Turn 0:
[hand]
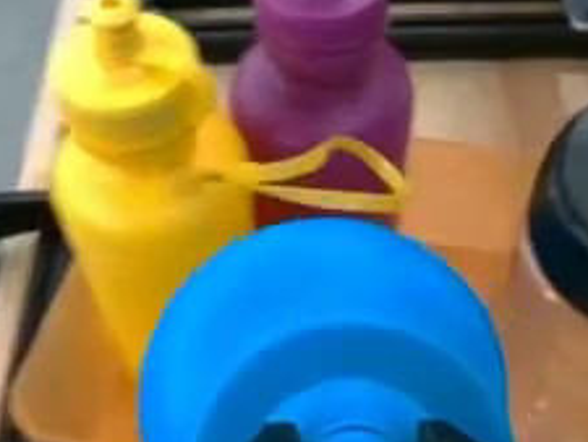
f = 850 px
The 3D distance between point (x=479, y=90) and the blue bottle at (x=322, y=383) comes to 437 millimetres.
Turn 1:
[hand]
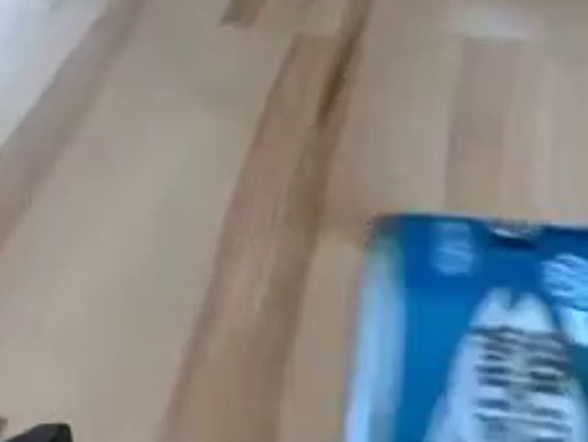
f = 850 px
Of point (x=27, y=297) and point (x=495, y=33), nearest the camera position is point (x=27, y=297).
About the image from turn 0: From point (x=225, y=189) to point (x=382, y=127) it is 70 millimetres.
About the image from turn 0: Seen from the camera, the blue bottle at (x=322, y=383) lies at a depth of 109 millimetres.
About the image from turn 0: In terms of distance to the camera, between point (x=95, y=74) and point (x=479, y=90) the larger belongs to point (x=479, y=90).
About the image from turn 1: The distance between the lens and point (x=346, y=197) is 241 millimetres.
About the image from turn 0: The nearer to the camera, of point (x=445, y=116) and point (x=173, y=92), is point (x=173, y=92).
